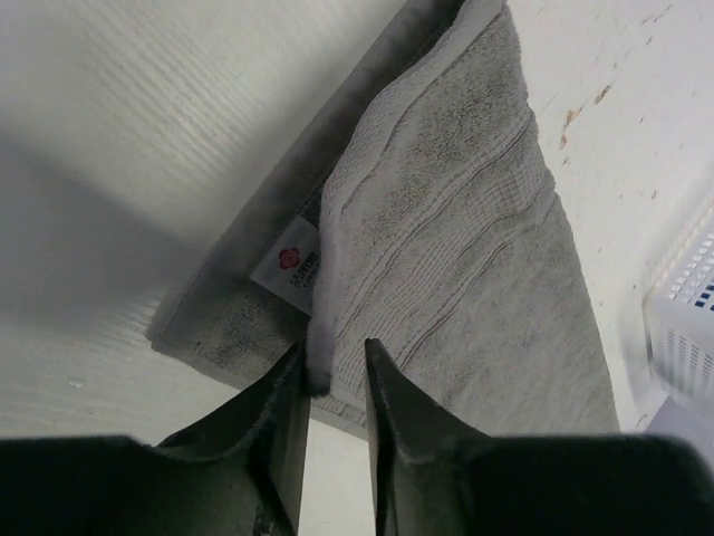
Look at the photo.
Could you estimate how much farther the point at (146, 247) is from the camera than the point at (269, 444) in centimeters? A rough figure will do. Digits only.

6

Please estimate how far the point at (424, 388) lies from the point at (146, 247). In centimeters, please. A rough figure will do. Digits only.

17

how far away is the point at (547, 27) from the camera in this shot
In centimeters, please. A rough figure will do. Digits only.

21

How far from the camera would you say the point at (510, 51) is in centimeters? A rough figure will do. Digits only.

16

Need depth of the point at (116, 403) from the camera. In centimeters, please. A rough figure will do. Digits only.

15

